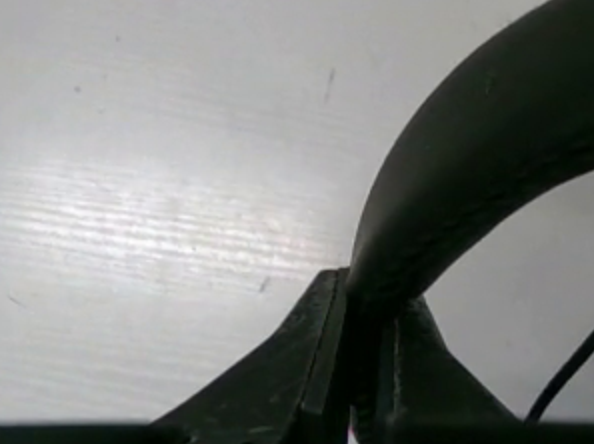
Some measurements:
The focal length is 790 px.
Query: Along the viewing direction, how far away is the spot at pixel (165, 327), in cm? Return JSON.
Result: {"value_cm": 38.5}
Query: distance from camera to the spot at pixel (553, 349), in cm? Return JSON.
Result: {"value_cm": 36.9}
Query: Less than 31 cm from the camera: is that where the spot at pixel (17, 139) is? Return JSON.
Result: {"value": false}
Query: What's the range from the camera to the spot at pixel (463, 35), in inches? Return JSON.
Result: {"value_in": 14.9}
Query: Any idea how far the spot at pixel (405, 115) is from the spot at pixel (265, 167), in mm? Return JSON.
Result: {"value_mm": 72}
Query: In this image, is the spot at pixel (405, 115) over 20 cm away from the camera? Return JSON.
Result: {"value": true}
